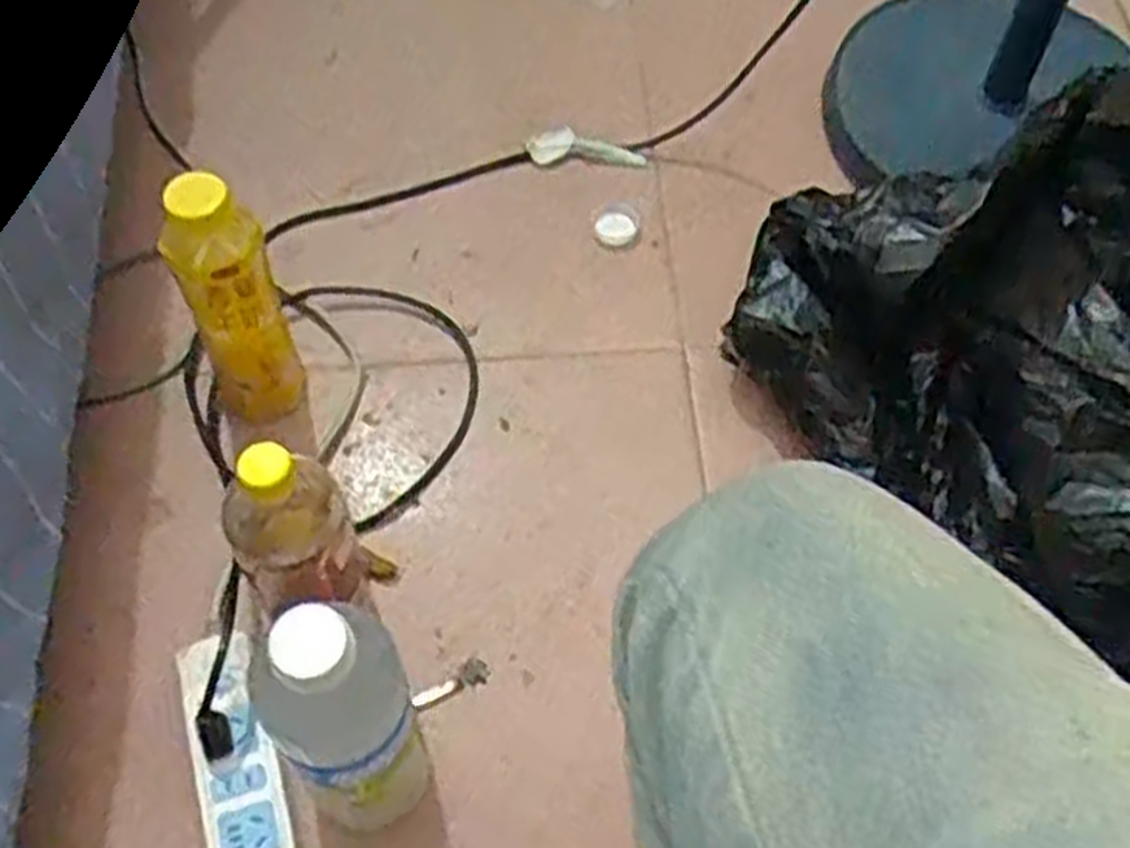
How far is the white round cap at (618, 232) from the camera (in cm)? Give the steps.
Edges: (593, 229), (639, 229)
Physical size ≈ 3.9 cm
Apparent size = 639 − 593 = 46 px
Focal length ≈ 1160 px
Distance from the camera = focal length × physical size / apparent size = 1160 × 3.9 / 46 = 98.3 cm
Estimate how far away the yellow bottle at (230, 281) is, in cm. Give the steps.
Edges: (182, 173), (285, 415)
Physical size ≈ 18.2 cm
Apparent size = √((285 − 182)² + (415 − 173)²) = 263 px
Distance from the camera = focal length × physical size / apparent size = 1160 × 18.2 / 263 = 80.3 cm
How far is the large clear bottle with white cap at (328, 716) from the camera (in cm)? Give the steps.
Edges: (299, 603), (375, 830)
Physical size ≈ 13.4 cm
Apparent size = √((375 − 299)² + (830 − 603)²) = 239 px
Distance from the camera = focal length × physical size / apparent size = 1160 × 13.4 / 239 = 65.0 cm
